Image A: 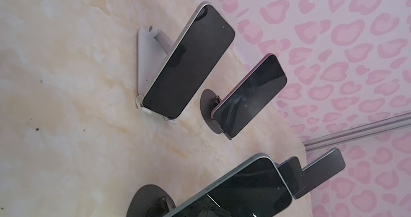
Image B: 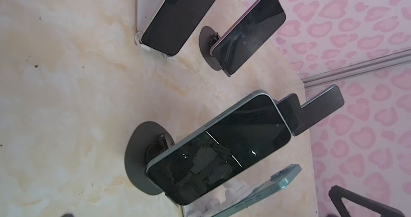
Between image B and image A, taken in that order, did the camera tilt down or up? Up.
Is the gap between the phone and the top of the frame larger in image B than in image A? No.
